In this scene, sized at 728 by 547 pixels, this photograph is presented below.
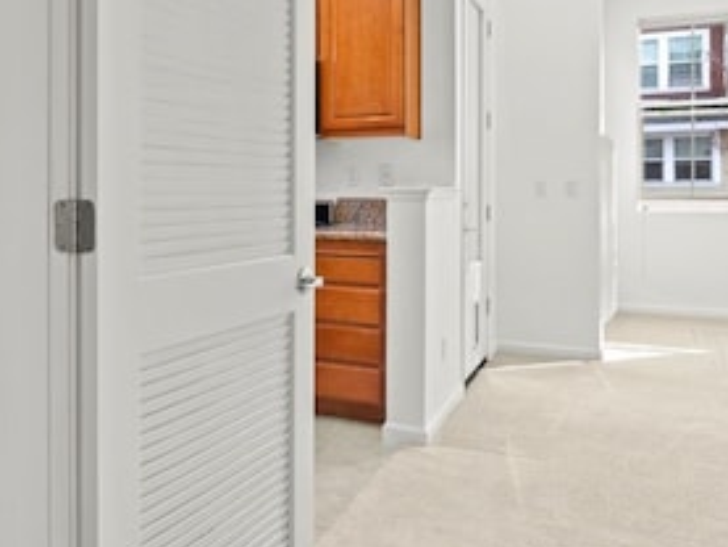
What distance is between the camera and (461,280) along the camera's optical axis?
14.5 ft

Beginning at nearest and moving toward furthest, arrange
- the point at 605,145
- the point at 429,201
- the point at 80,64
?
the point at 80,64 → the point at 429,201 → the point at 605,145

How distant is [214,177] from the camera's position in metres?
1.62

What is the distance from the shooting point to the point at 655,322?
732 cm

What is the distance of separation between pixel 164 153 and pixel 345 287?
2.42m

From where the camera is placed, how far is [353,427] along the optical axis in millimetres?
3921

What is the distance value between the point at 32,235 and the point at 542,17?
15.8ft

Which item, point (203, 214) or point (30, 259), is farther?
point (203, 214)

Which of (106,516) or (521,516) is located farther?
(521,516)

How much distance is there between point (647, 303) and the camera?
7707 mm

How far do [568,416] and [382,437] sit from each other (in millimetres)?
1005

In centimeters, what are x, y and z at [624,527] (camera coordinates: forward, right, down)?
(294, 78, 79)

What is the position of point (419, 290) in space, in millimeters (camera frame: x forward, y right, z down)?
(3637, 207, 66)

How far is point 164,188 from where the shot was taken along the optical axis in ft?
4.78

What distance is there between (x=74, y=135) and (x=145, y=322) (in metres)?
0.34

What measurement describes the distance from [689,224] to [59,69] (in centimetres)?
696

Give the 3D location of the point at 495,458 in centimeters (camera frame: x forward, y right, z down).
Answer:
(357, 49, 72)

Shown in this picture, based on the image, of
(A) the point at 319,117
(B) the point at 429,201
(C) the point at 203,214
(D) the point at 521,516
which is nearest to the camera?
(C) the point at 203,214

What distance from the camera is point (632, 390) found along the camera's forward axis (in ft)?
15.9

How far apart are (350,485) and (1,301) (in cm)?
202

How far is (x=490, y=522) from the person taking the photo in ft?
9.53

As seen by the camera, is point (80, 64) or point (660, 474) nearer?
point (80, 64)

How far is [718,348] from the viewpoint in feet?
20.3
